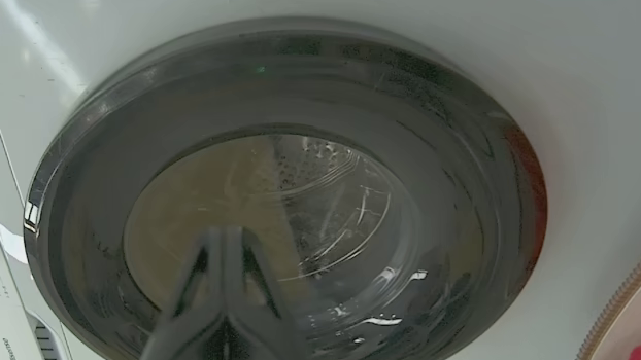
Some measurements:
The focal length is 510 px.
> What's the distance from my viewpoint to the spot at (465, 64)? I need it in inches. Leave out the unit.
17.0
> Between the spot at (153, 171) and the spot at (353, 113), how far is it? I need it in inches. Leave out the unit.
6.7
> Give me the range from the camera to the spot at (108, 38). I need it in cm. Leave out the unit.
37.0
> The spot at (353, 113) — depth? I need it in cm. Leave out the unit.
40.6
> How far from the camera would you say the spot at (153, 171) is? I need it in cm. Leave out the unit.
42.1
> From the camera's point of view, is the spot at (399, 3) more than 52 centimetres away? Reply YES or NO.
NO
